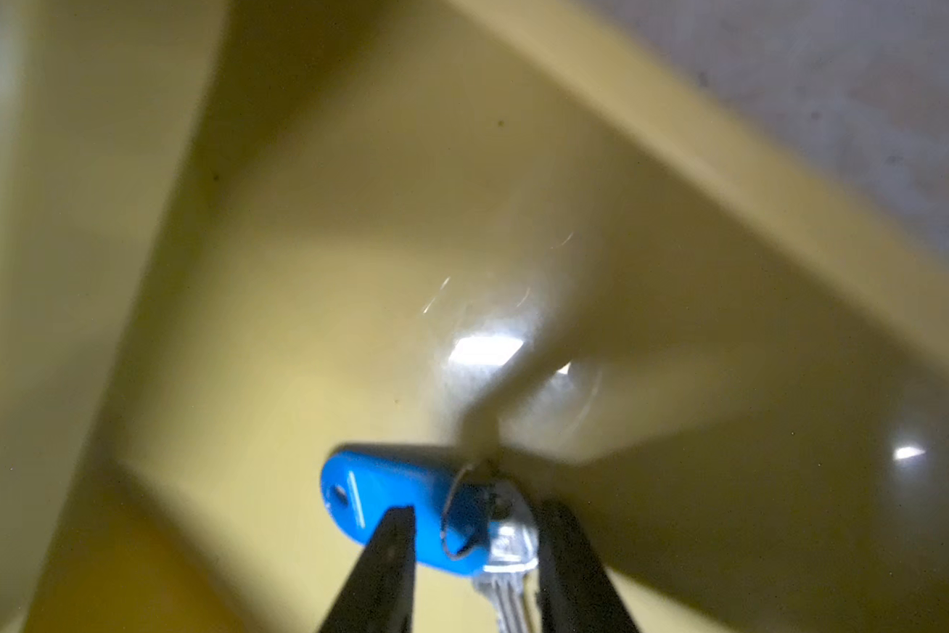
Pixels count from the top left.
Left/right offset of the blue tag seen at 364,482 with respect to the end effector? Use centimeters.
Left 2.3 cm
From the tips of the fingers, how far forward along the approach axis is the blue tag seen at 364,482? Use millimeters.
~18 mm
